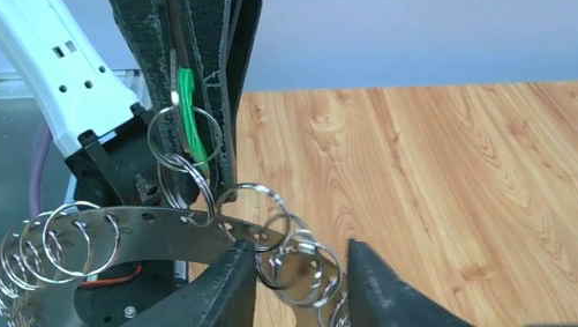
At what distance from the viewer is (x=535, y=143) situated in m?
0.64

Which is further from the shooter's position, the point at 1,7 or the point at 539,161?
the point at 539,161

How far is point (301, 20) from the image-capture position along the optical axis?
2.262ft

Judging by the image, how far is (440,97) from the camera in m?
0.71

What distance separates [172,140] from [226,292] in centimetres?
5.4

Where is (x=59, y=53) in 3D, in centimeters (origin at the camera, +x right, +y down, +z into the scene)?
(-16.9, -8.0, 37.5)

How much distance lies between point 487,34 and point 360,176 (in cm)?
33.1

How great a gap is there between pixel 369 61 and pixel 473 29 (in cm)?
15.7

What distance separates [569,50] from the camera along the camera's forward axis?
77.3 cm

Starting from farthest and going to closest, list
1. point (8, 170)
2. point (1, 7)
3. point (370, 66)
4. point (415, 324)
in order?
1. point (370, 66)
2. point (8, 170)
3. point (1, 7)
4. point (415, 324)

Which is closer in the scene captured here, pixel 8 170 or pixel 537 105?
pixel 8 170

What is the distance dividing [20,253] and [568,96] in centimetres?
76.4

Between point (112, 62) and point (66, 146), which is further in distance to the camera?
point (112, 62)

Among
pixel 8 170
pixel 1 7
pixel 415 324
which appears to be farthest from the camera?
pixel 8 170

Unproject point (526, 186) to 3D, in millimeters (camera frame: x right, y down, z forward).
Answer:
(284, 28, 580)

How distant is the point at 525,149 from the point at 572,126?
9.9 centimetres

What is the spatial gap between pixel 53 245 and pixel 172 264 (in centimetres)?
33.4

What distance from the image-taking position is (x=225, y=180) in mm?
144

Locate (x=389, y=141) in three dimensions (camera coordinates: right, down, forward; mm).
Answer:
(128, -27, 630)

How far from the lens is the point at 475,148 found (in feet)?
2.06

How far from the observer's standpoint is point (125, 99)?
39.8cm

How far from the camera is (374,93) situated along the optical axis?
0.71m

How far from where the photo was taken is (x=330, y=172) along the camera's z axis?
58.6 cm
